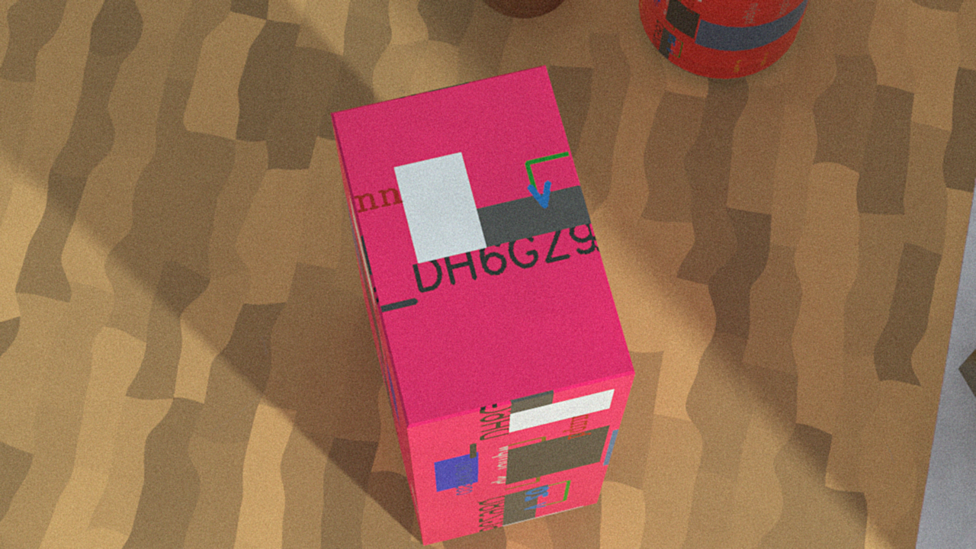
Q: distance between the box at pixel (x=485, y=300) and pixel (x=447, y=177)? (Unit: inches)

Roughly 1.6 inches.

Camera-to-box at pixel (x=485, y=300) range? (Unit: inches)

Roughly 19.6 inches.

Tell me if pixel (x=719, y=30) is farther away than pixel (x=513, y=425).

Yes.

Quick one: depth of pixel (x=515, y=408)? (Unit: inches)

Roughly 19.5 inches.

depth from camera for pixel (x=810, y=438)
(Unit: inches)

Roughly 25.9 inches.

